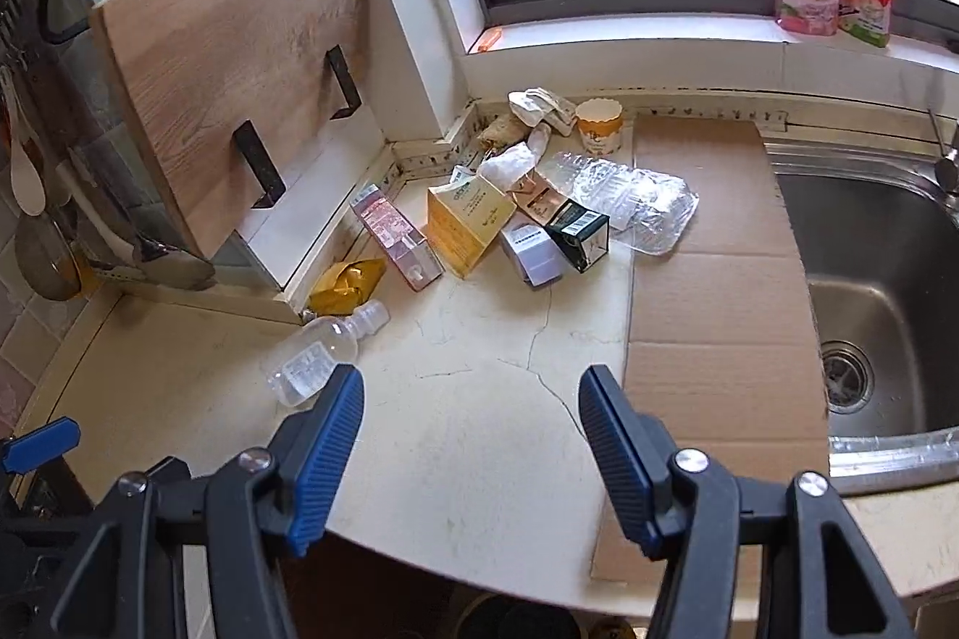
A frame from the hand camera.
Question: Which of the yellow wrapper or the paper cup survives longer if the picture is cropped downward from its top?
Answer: The yellow wrapper

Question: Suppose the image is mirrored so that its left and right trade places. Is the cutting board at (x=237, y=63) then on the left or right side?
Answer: Right

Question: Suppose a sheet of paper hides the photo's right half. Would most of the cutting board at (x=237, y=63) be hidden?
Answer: No

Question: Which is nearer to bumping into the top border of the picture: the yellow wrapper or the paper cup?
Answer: The paper cup

